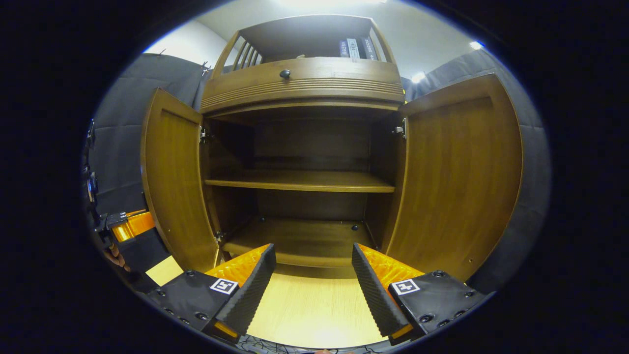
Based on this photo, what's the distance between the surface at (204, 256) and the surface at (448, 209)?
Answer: 57.8 cm
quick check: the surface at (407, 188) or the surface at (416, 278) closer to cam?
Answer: the surface at (416, 278)
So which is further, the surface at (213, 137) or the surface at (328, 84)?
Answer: the surface at (213, 137)
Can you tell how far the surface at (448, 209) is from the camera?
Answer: 16.4 cm
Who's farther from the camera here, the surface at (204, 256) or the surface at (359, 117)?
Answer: the surface at (359, 117)
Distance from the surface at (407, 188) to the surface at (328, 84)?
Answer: 31.4 cm
